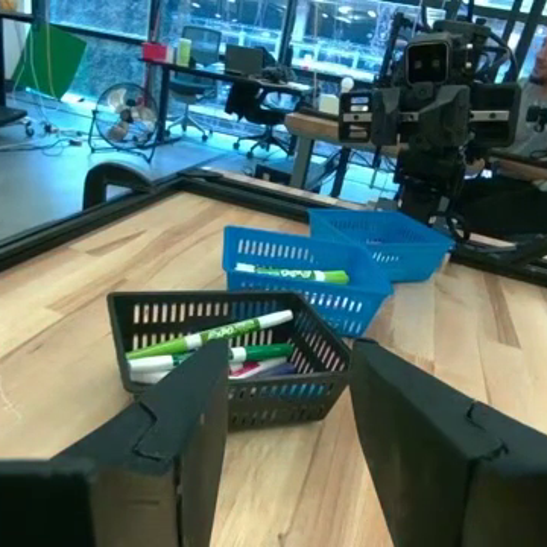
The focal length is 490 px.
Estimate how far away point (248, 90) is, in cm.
404.6
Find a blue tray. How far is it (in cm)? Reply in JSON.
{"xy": [347, 304], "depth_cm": 43.6}
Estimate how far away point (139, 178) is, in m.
0.694
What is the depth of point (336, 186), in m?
2.926
